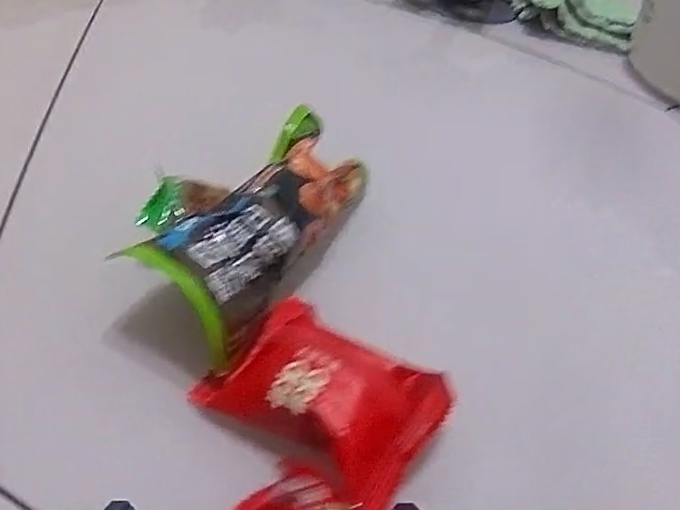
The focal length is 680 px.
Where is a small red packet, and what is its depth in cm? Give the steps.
Position in the image: (309, 385)
Endpoints: (253, 343), (415, 457)
Apparent span = √((415 − 253)² + (457 − 343)²) = 198 px
Actual span ≈ 5.5 cm
Depth = focal length × actual span ÷ apparent span = 680 × 5.5 ÷ 198 = 18.9 cm
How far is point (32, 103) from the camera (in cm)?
29.8
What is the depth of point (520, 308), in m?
0.231
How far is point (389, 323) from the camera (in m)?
0.223
